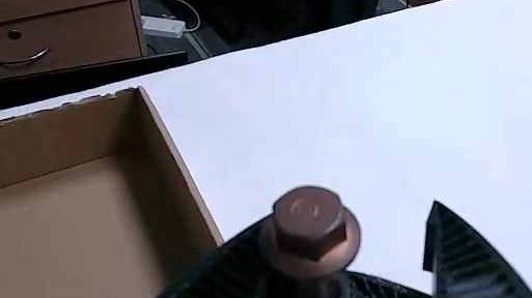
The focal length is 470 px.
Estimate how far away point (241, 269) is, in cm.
10.1
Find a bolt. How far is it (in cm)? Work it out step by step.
Location: (309, 221)
Edges: (274, 224), (345, 224)
Apparent span = 345 - 274 = 71 px
Actual span ≈ 1.5 cm
Distance = focal length · actual span / apparent span = 470 · 1.5 / 71 = 9.9 cm
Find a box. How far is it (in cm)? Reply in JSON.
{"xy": [105, 215], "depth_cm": 27.9}
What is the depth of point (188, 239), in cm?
27.5
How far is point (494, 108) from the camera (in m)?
0.400
